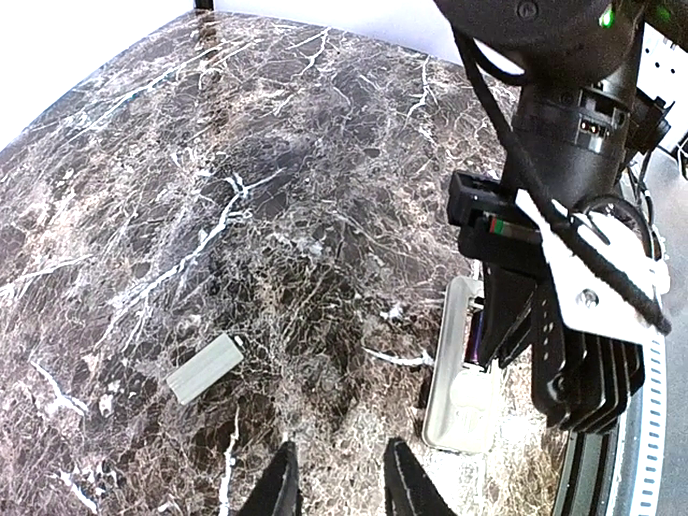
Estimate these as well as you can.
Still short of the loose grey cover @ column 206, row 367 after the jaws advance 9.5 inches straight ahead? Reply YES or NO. NO.
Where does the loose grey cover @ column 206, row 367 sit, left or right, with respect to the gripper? Pretty sure it's left.
